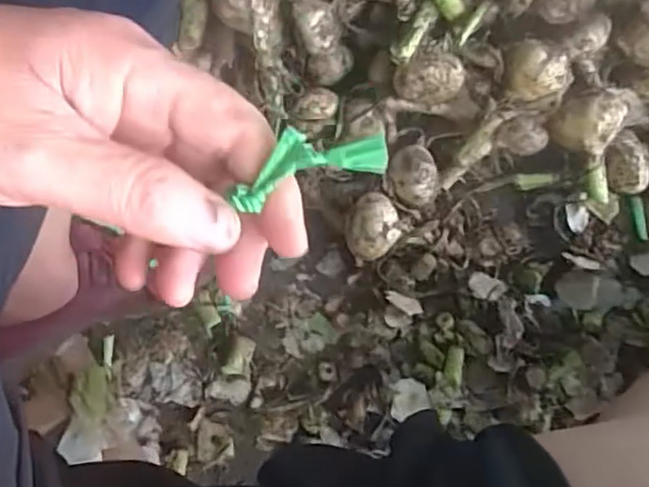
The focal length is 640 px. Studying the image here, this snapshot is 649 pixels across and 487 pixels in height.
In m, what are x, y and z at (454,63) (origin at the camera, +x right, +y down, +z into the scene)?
(0.108, -0.149, 0.529)

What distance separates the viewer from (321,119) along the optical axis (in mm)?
577

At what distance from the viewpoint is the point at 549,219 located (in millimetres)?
579

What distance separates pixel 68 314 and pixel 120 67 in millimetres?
354

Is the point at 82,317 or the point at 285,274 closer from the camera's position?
the point at 82,317

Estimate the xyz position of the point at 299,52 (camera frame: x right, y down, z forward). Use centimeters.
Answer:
(-2.3, -17.5, 58.6)

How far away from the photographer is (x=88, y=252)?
0.464m

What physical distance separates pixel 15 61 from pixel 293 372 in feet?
1.383

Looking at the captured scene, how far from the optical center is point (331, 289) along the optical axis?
0.570 metres

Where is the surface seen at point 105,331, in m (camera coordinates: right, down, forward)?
(-0.192, 0.077, 0.560)

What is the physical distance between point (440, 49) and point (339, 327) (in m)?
0.252

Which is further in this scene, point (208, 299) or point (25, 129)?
point (208, 299)

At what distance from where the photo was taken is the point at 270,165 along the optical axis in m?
0.189

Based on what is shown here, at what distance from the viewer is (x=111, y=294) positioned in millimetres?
487

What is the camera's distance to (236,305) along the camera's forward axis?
56.2cm

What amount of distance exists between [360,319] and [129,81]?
0.408 meters

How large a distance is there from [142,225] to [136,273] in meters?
0.044

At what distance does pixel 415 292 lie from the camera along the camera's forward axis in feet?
1.838

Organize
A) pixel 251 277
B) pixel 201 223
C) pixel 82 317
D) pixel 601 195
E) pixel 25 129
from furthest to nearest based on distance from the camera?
1. pixel 601 195
2. pixel 82 317
3. pixel 251 277
4. pixel 201 223
5. pixel 25 129

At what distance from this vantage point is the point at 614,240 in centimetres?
57.5

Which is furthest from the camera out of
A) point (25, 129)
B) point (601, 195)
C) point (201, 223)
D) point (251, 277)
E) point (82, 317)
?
point (601, 195)

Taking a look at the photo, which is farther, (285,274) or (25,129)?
(285,274)

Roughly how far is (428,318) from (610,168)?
205 mm
